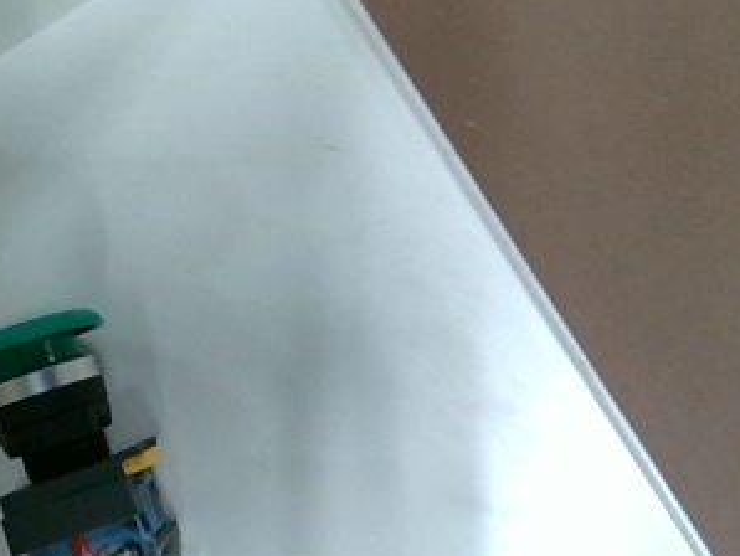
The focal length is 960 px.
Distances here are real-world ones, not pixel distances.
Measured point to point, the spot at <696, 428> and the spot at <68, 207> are 0.21 m apart.
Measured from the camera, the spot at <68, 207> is 0.26 m away.
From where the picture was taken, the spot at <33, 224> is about 0.26 m away.
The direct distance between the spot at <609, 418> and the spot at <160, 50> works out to 0.16 m.
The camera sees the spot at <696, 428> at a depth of 0.33 m.
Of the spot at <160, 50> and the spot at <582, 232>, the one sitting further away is the spot at <582, 232>.
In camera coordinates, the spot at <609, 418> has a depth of 0.25 m.
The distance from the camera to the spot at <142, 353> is 0.26 m.
